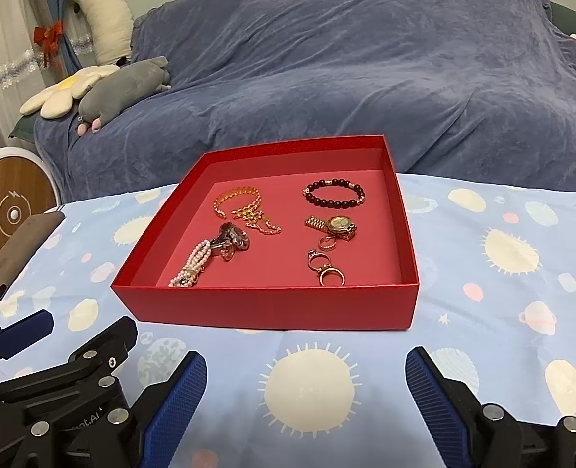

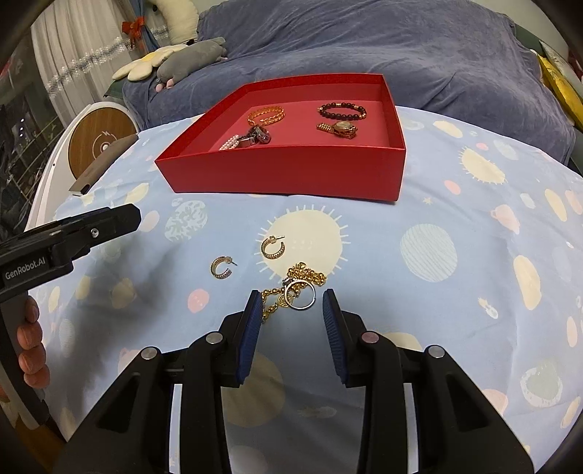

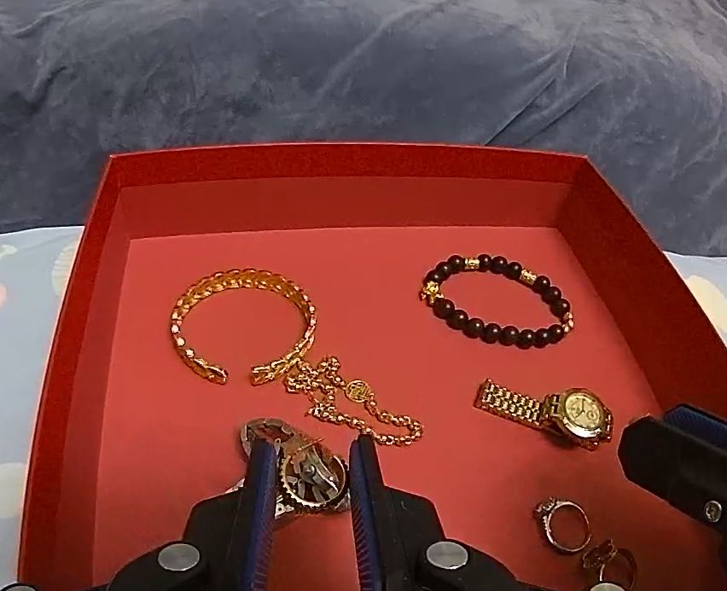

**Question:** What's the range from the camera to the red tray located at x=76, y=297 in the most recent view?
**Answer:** about 6.2 inches

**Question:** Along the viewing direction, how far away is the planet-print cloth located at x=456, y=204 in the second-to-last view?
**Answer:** about 6.2 inches

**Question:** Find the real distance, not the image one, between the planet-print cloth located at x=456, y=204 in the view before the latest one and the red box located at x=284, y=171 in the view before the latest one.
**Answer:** about 6.0 inches

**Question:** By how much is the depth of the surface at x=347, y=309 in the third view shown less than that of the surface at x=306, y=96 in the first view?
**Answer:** 20.6 inches

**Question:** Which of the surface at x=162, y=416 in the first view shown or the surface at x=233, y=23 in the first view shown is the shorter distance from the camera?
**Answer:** the surface at x=162, y=416 in the first view shown

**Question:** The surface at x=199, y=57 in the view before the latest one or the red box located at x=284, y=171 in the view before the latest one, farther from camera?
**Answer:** the surface at x=199, y=57 in the view before the latest one

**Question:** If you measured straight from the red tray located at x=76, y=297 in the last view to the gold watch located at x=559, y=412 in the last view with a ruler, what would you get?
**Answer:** about 7.0 inches

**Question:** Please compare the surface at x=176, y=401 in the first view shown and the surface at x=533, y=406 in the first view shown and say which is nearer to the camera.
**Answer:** the surface at x=176, y=401 in the first view shown

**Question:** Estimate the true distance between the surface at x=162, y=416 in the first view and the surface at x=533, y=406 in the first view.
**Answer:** about 8.7 inches

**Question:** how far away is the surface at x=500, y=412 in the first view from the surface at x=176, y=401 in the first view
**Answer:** about 3.7 inches

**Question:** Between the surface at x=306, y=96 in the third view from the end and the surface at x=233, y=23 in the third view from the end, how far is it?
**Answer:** about 27.8 inches

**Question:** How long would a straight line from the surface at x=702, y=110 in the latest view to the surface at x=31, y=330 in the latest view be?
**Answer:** about 36.5 inches

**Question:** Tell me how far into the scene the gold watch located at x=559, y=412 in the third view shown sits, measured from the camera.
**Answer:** about 7.4 inches

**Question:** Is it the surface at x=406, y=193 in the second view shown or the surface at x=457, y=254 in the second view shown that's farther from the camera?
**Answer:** the surface at x=406, y=193 in the second view shown

